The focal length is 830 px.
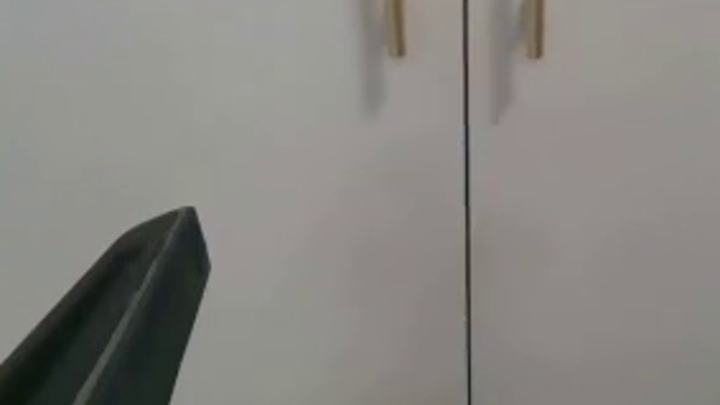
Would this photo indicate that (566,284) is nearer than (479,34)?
No

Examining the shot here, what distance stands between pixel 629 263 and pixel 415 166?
0.172 m

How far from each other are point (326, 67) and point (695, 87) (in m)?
0.235

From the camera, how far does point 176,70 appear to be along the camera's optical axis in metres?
0.554

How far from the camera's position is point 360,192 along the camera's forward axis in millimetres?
583

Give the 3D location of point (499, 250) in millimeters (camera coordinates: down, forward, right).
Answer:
(35, 593, 104)

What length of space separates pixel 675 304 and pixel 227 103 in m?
0.353

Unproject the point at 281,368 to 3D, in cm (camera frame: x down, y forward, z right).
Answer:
(13.4, 67.4, -6.1)

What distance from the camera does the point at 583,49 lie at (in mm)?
511

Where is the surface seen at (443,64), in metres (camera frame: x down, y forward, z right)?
(-0.086, 0.528, 0.056)

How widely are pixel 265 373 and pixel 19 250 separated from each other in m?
0.206

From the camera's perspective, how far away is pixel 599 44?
1.666 feet

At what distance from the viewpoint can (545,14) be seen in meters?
0.503

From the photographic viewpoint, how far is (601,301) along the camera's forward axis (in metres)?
0.604

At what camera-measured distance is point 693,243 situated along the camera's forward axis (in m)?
0.569

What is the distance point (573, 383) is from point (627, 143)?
21.6 centimetres

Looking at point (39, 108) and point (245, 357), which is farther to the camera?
point (245, 357)

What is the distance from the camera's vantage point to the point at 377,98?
0.546m

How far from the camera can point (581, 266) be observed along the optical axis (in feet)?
1.938

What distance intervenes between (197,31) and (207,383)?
29.6 cm

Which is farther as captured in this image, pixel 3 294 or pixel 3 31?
pixel 3 294
